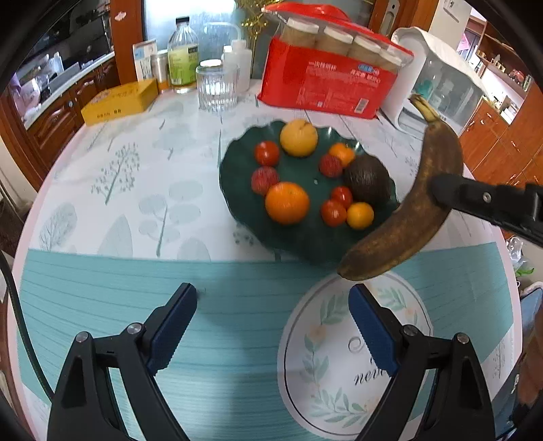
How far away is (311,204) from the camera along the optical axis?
247 mm

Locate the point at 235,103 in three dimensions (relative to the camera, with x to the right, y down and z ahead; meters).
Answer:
(-0.068, -0.248, 0.354)

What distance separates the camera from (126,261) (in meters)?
0.187

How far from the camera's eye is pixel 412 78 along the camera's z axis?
292 mm

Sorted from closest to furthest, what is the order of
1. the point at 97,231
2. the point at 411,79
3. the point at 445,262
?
the point at 97,231
the point at 445,262
the point at 411,79

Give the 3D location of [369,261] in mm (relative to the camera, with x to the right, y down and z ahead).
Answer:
(71, 22, 136)

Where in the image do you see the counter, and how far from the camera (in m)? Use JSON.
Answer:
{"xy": [142, 190], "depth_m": 0.234}

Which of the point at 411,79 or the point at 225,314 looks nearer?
the point at 225,314

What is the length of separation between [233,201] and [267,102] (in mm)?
275

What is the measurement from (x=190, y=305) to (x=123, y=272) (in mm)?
138

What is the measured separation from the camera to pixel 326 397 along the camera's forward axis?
147mm

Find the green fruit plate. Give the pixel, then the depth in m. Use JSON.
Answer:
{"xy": [234, 190], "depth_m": 0.226}

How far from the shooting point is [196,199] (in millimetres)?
237

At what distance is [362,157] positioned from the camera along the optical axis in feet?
0.759

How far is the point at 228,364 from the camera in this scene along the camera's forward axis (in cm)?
15.6

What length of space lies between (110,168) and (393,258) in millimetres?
374

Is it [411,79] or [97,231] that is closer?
[97,231]

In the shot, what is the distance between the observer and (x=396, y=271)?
0.733 feet

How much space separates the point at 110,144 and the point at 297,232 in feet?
1.183
